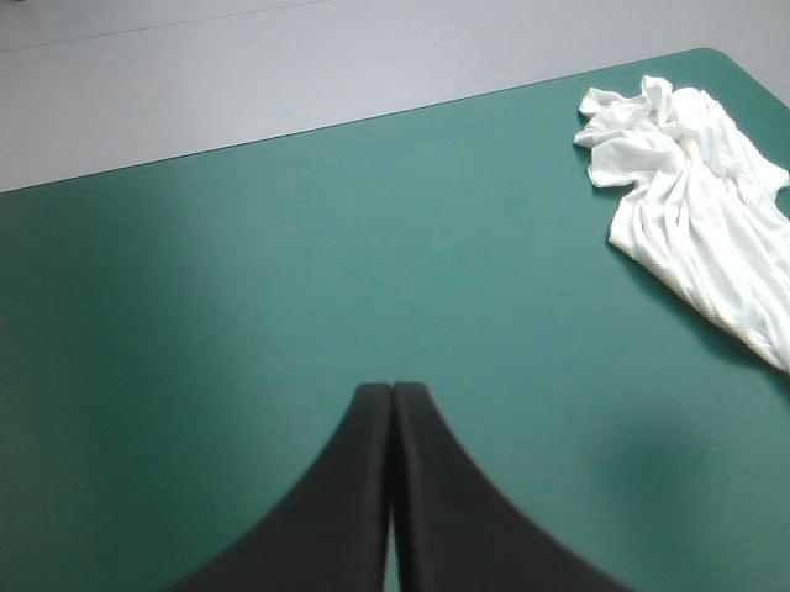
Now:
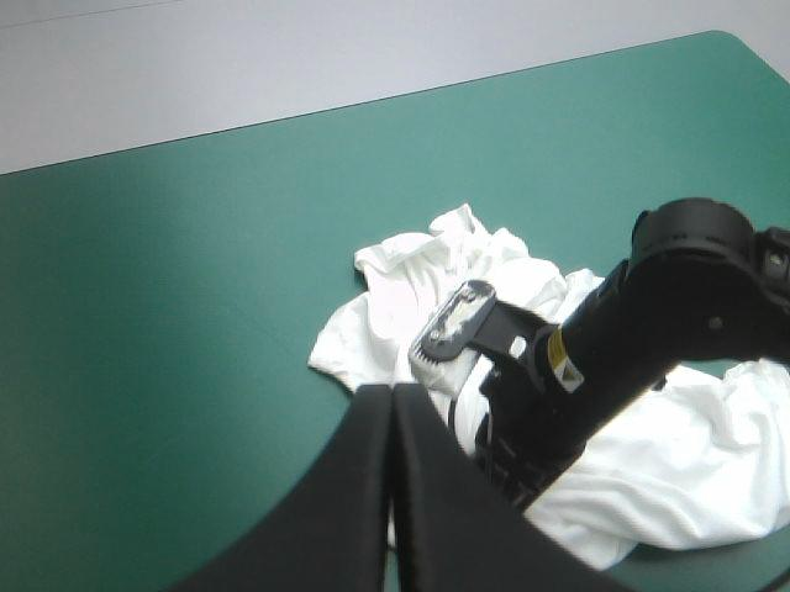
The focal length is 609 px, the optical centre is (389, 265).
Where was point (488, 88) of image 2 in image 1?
[480, 106]
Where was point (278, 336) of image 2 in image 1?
[278, 346]
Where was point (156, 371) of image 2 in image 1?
[159, 382]
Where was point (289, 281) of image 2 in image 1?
[289, 294]
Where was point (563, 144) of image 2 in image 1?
[554, 160]
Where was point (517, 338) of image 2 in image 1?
moved
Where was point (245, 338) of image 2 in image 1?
[245, 349]
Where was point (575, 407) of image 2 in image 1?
moved
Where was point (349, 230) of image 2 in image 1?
[347, 243]
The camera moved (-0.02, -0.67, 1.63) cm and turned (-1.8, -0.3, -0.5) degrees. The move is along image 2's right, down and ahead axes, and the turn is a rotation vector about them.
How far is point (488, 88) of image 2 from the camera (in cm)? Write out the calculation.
Same point in image 1: (480, 106)
Lens distortion: small
Corrected for the turn = (480, 106) rotated by (1.8, 0.3, 0.5) degrees = (486, 86)
Disparity in x = 486 − 488 = -2 px, too small to triangulate
Depth ≈ 77.6 cm
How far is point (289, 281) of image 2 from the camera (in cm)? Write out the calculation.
Same point in image 1: (289, 294)
Lens distortion: small
Corrected for the turn = (289, 294) rotated by (1.8, 0.3, 0.5) degrees = (292, 274)
Disparity in y = 274 − 281 = -7 px, too small to triangulate
Depth ≈ 58.9 cm
